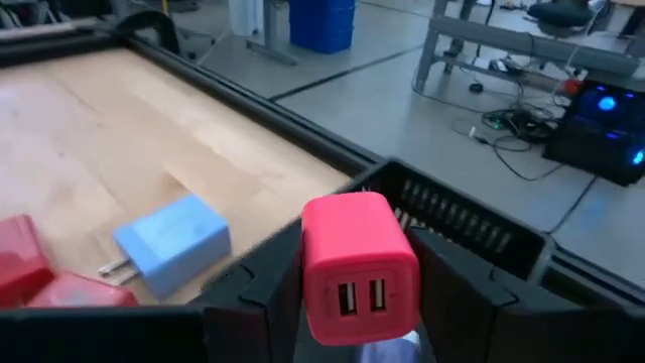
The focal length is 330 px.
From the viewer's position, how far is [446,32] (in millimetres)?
2128

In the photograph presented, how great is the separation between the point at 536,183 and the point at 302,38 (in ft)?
7.692

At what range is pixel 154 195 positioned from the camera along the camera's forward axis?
26.5cm

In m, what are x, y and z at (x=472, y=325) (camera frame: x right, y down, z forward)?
(0.030, 0.029, 0.066)

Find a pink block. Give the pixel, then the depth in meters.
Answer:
(360, 264), 0.084 meters

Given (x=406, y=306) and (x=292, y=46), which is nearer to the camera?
(x=406, y=306)

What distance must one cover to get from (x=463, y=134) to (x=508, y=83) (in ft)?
3.533

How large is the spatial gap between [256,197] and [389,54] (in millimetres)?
3181

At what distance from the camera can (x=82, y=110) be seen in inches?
14.20

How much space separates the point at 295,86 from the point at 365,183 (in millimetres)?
2320

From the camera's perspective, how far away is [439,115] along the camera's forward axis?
222.1 cm

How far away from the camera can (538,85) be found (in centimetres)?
213.0

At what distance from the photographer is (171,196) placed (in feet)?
0.871

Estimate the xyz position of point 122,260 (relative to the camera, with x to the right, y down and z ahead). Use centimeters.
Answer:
(-13.3, 5.1, 21.3)

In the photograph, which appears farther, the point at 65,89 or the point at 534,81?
the point at 534,81

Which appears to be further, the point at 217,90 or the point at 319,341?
the point at 217,90

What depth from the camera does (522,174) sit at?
178.3 cm

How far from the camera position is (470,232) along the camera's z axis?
207mm
